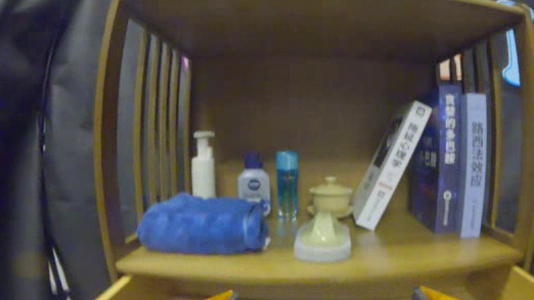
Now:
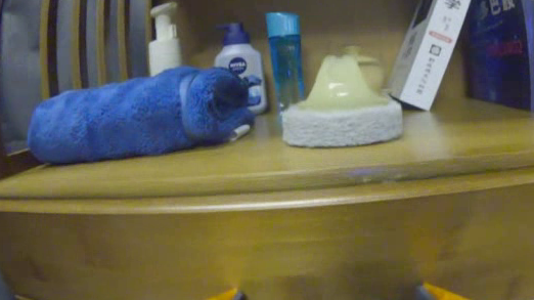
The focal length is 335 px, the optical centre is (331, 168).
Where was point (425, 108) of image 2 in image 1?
[371, 229]
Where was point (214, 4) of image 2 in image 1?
[236, 123]
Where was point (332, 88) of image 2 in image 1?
[318, 234]
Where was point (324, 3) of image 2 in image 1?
[315, 136]
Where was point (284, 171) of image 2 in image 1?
[299, 276]
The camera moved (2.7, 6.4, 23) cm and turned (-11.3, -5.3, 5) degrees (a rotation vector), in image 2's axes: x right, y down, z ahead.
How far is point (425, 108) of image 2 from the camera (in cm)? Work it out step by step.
In image 1: (371, 229)
Lens distortion: too large to triangulate
Estimated depth ≈ 31.9 cm
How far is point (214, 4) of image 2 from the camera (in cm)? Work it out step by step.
In image 1: (236, 123)
Lens distortion: too large to triangulate
Estimated depth ≈ 42.0 cm
